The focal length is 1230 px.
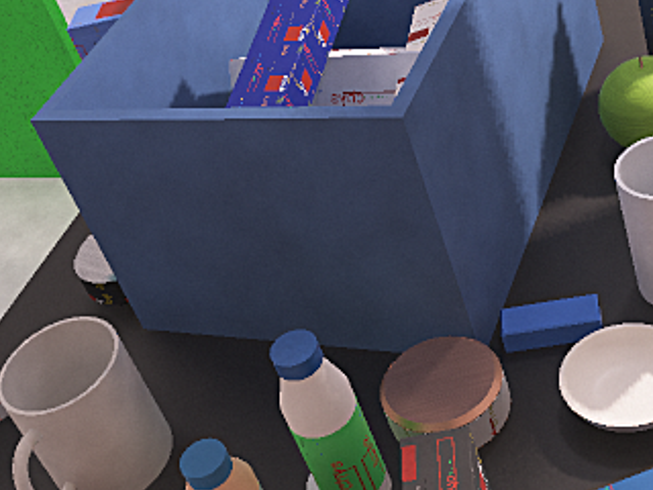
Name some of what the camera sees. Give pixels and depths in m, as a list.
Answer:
- bowl (629, 376): 0.832 m

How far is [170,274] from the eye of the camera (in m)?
0.962

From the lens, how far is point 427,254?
0.832m

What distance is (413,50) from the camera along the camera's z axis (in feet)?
3.322

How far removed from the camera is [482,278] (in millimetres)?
883

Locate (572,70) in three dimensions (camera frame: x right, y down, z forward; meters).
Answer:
(0.213, -0.151, 1.058)

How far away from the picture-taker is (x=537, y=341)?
876mm

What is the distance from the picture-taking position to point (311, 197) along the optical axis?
83.6 cm

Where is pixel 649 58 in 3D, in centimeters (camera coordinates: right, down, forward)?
(25.9, -15.0, 97.6)

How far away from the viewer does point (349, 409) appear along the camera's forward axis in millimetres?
770

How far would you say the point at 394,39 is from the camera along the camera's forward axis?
1.218 meters
